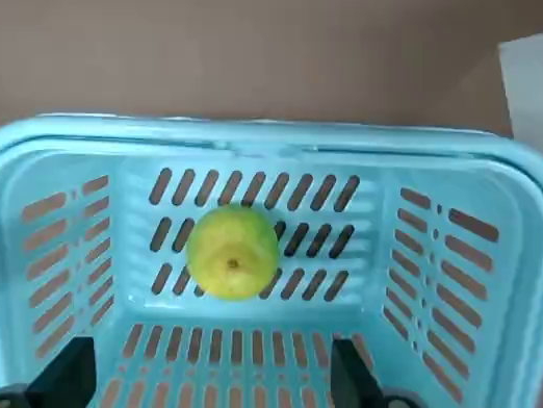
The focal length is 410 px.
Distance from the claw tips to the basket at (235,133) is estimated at ninety-six millimetres.
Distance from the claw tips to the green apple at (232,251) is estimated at one hundred seventy-two millimetres.
